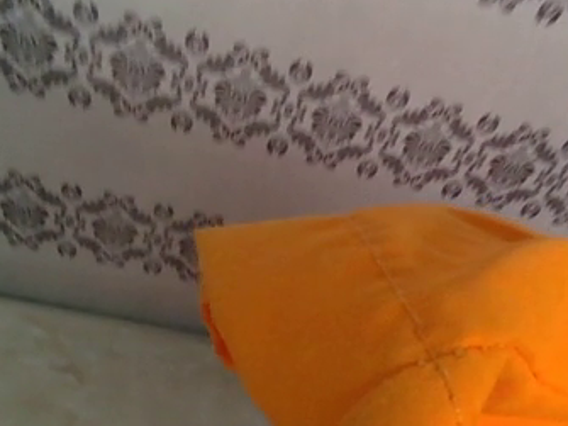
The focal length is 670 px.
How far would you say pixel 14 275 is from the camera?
0.511m

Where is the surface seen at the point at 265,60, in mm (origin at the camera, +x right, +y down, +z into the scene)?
(-10, -87, 382)

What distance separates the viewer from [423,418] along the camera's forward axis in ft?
0.238

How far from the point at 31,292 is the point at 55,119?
0.530 ft

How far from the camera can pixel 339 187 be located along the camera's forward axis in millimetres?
441

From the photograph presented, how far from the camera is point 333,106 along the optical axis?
15.72 inches

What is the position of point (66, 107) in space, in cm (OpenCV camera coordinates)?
(-12.8, -6.3, 41.4)

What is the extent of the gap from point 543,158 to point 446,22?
0.388 ft

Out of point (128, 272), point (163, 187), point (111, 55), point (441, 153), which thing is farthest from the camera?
point (128, 272)

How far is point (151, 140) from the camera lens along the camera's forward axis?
1.396 ft

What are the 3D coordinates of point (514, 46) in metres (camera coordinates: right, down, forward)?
(0.131, -0.094, 0.363)

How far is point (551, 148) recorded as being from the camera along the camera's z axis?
408 millimetres

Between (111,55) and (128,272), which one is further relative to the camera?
(128,272)

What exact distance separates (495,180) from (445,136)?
5.1 cm

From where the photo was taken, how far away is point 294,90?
0.394 m

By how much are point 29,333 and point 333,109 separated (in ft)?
0.880

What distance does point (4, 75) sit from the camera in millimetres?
401

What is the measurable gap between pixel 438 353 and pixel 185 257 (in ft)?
1.390

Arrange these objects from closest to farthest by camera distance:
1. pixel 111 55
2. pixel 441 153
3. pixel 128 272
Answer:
1. pixel 111 55
2. pixel 441 153
3. pixel 128 272

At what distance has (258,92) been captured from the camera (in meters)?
0.397

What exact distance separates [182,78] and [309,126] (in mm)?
80
